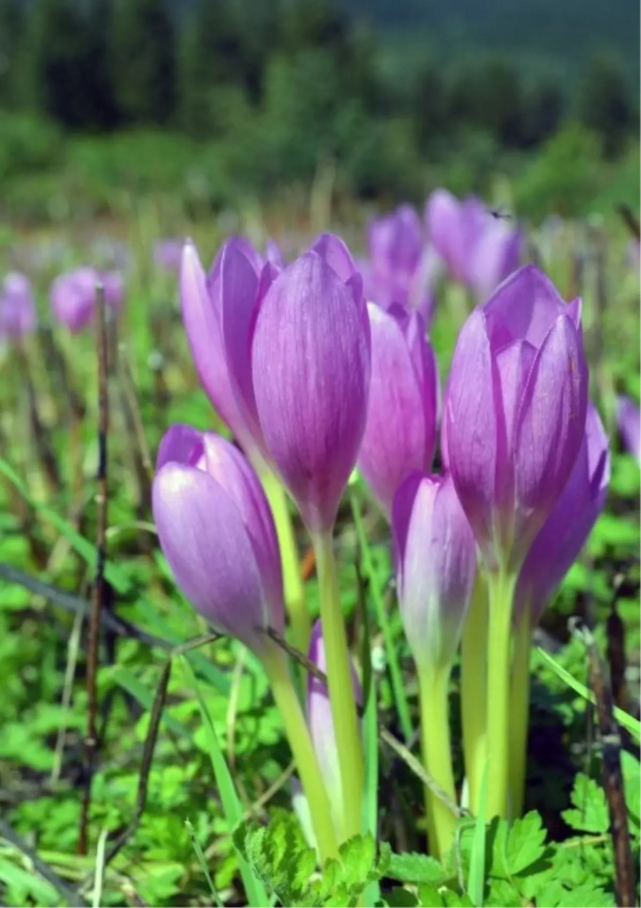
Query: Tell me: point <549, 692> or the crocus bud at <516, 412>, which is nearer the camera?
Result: Pretty sure it's the crocus bud at <516, 412>.
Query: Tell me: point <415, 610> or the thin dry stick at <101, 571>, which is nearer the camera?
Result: Pretty sure it's point <415, 610>.
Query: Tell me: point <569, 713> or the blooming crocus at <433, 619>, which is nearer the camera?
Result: Pretty sure it's the blooming crocus at <433, 619>.
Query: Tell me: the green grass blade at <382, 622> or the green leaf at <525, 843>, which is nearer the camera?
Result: Pretty sure it's the green leaf.
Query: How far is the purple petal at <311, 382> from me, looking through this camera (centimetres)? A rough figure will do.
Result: The depth is 29cm.
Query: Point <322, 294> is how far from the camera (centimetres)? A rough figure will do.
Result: Maybe 29cm.
